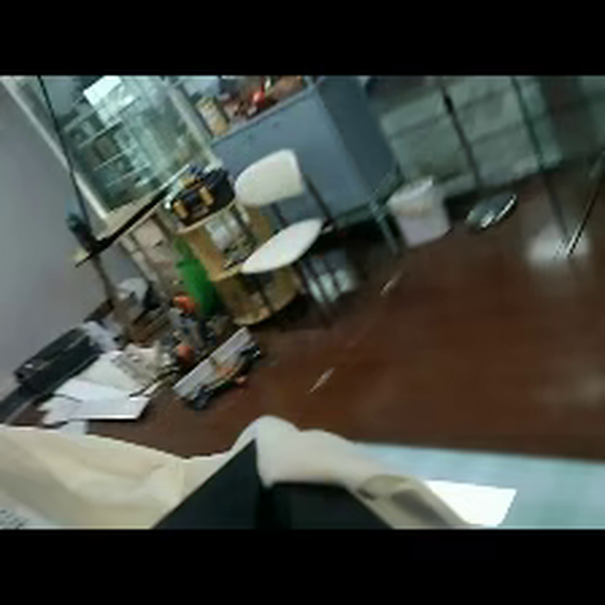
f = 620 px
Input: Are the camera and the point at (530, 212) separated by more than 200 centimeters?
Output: Yes
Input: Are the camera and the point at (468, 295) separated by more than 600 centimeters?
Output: No
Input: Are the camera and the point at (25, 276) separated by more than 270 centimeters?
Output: Yes
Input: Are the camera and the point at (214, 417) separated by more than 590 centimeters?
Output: No
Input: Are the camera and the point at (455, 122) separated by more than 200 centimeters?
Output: Yes
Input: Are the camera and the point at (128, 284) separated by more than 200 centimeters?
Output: Yes
